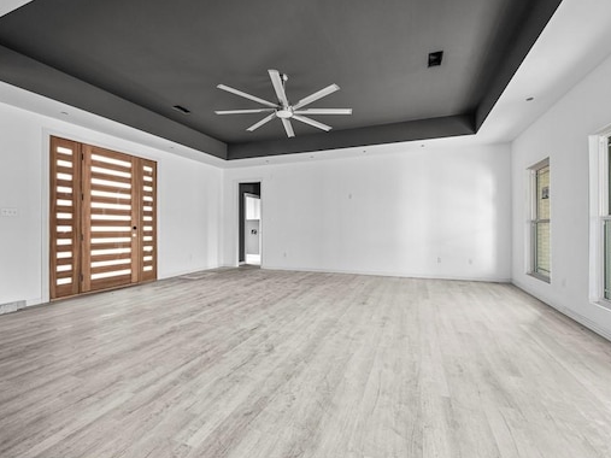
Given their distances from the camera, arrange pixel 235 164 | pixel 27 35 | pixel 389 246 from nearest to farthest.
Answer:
pixel 27 35 < pixel 389 246 < pixel 235 164

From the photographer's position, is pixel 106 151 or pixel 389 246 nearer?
pixel 106 151

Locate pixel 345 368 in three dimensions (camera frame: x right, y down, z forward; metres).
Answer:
(0.32, 1.06, 2.20)

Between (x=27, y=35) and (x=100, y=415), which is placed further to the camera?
(x=27, y=35)

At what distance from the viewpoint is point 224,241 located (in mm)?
8015

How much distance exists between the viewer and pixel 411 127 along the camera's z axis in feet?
16.8

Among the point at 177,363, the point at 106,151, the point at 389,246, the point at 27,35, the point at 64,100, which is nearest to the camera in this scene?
the point at 177,363

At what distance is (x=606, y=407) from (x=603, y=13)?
2.68m

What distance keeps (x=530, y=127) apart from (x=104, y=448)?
594 cm

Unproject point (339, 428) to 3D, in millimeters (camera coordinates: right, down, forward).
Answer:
(188, 1057, 1532)

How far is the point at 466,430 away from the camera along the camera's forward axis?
4.78 ft

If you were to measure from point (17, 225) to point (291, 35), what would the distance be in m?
4.36

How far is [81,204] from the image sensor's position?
4834mm

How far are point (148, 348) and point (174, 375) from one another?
0.64m

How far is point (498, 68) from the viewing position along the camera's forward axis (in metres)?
3.24

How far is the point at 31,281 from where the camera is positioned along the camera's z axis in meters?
4.29

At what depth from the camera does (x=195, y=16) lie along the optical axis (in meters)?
2.61

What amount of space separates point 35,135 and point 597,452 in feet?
21.1

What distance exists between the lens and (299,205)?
23.4ft

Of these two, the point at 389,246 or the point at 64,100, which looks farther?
the point at 389,246

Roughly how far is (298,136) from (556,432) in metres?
5.80

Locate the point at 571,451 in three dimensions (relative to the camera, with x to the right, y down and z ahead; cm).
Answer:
(126, 105, 128)

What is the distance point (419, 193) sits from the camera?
5880mm
